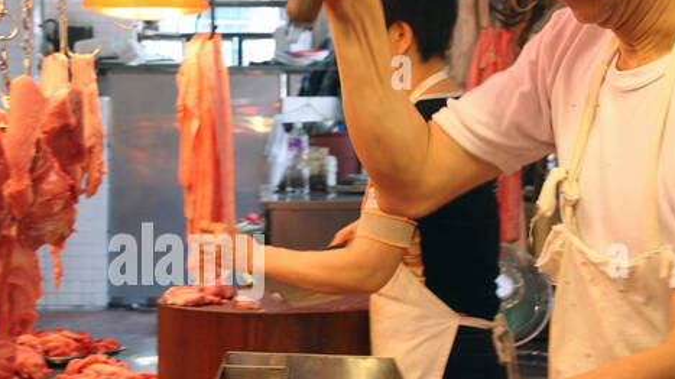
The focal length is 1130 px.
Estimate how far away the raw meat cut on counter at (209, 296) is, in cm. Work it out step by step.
Endpoints: (159, 298), (259, 300)
Actual span ≈ 36.1 cm
Apparent span = √((259 − 159)² + (300 − 298)²) = 100 px
Depth = focal length × actual span ÷ apparent span = 1130 × 36.1 ÷ 100 = 407.9 cm
